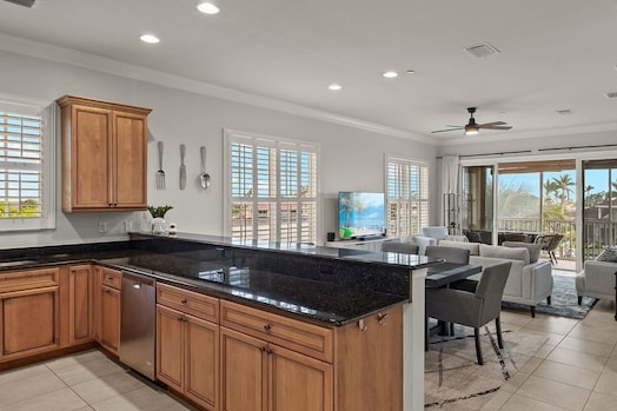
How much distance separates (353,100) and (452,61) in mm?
1947

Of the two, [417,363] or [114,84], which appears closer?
[417,363]

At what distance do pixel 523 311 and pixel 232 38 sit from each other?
479 cm

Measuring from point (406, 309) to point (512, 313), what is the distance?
3639 mm

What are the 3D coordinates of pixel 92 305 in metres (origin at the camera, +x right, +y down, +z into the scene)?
(-2.03, 0.94, 4.05)

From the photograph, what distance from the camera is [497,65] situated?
4.38 m

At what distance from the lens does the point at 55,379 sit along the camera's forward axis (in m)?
3.48

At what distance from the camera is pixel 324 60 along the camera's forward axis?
14.3 ft

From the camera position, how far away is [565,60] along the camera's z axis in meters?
4.20

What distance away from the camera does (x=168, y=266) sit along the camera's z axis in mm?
3553

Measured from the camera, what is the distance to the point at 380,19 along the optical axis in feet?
10.9

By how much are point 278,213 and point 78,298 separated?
286 centimetres

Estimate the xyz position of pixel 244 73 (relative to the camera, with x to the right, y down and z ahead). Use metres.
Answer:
(-0.73, -1.51, 4.84)

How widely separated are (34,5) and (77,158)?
1.35 meters

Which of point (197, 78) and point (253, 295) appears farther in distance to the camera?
point (197, 78)

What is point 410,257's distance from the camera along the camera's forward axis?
264cm

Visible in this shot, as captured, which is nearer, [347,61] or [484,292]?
[484,292]

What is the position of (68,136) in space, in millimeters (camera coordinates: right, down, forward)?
(-2284, -665, 4120)

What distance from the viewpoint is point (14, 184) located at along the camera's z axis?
4.01 m

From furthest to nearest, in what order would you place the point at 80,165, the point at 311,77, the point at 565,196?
1. the point at 565,196
2. the point at 311,77
3. the point at 80,165

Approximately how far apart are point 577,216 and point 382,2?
708 cm

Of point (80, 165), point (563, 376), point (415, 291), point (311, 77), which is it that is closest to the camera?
point (415, 291)

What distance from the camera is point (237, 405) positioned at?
2476 millimetres
